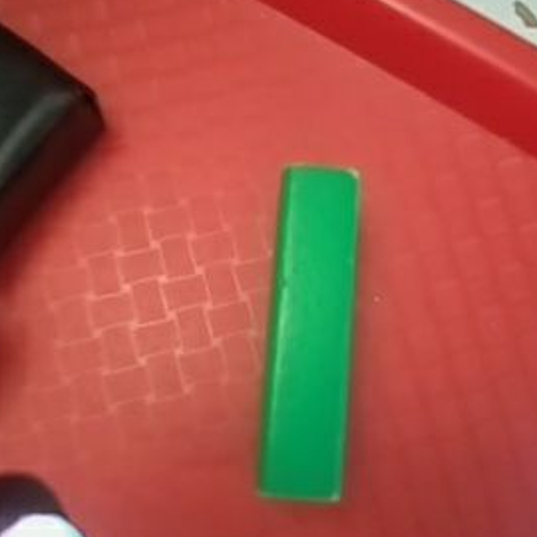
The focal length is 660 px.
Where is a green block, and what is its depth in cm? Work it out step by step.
Position in the image: (309, 331)
Endpoints: (299, 499), (321, 165)
Apparent size = sqrt((321 - 299)^2 + (499 - 165)^2) = 335 px
Physical size: about 6.4 cm
Distance from the camera = focal length * physical size / apparent size = 660 * 6.4 / 335 = 12.6 cm
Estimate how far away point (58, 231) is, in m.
0.147
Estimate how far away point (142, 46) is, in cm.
15.6
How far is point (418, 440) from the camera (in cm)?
14.7
